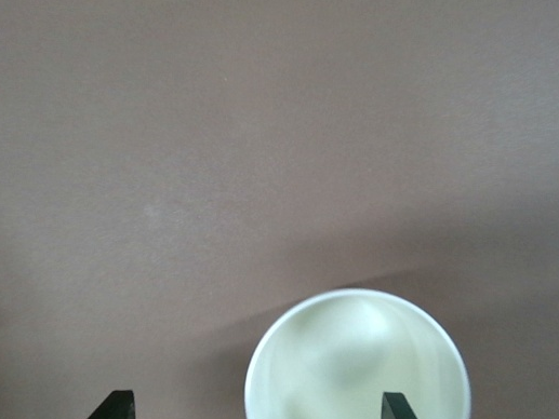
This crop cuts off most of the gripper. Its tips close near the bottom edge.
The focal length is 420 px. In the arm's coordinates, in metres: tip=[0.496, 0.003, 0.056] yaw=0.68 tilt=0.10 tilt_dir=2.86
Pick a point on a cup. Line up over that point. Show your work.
Cup: pixel (357, 394)
Where the gripper would land: (258, 415)
Offset right in the picture ≈ 0.045 m
Offset up in the picture ≈ -0.012 m (as if seen from straight overhead; perspective puts the point's pixel above the landing spot)
Picture right, in the arm's axes = (cos(yaw), sin(yaw)) = (cos(0.68), sin(0.68)) = (0.778, 0.629)
Picture up, in the arm's axes = (-sin(yaw), cos(yaw)) = (-0.629, 0.778)
Move = offset right × picture right + offset up × picture up = 0.045 × (0.778, 0.629) + (-0.012) × (-0.629, 0.778) = (0.043, 0.019) m
Target = tip + move = (0.496, 0.003) + (0.043, 0.019) = (0.539, 0.022) m
Length of the move = √(0.043² + 0.019²) = 0.047 m
Lined up before the move (within 0.02 m)? 0.047 ≥ 0.02, so no
